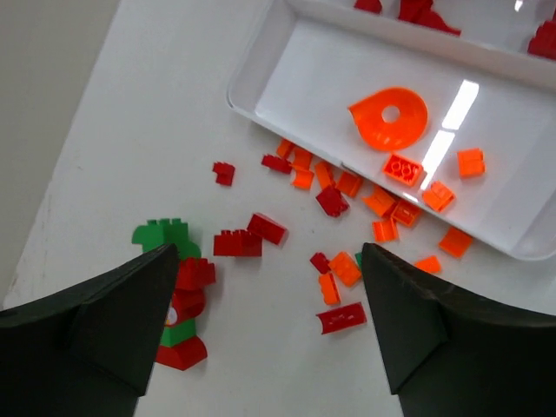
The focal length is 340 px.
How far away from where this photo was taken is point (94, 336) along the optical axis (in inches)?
3.34

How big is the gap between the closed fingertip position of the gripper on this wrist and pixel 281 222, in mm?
156

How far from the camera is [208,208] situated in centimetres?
35.3

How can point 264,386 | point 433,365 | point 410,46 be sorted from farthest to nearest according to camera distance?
point 264,386 > point 410,46 > point 433,365

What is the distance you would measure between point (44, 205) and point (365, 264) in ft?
1.841

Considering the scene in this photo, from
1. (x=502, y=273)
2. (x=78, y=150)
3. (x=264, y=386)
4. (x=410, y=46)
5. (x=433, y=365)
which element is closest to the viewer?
(x=433, y=365)

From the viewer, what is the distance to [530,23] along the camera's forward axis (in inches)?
8.51

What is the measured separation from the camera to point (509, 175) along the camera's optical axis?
216 mm

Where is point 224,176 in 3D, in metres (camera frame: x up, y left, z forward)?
(0.036, 0.055, 0.336)

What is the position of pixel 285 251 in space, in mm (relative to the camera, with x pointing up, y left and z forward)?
(-34, -4, 300)

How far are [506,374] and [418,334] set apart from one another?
3.1 cm

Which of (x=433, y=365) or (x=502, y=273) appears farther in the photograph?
(x=502, y=273)

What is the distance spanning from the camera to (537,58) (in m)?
0.196

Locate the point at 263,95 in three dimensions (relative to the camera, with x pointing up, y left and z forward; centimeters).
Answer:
(11.2, 1.6, 32.3)

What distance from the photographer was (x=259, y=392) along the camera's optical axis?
0.299 metres

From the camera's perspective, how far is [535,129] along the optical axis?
0.210m

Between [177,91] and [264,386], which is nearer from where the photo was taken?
[264,386]

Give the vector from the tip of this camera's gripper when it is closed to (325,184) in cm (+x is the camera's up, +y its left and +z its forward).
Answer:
(4.0, -4.3, 13.0)

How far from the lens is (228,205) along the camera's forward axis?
1.112ft

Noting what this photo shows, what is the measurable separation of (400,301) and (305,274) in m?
0.189

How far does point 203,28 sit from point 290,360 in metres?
0.362

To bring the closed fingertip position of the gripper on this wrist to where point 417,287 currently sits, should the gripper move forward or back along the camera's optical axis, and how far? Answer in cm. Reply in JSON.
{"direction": "back", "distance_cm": 5.8}

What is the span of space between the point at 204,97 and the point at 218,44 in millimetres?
59

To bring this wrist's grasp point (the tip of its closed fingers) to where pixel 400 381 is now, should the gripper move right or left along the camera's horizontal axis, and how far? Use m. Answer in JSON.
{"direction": "right", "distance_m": 0.042}

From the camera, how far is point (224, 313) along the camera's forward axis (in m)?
0.328

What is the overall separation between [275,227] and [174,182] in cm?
15.3

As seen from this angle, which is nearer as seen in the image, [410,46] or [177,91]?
[410,46]
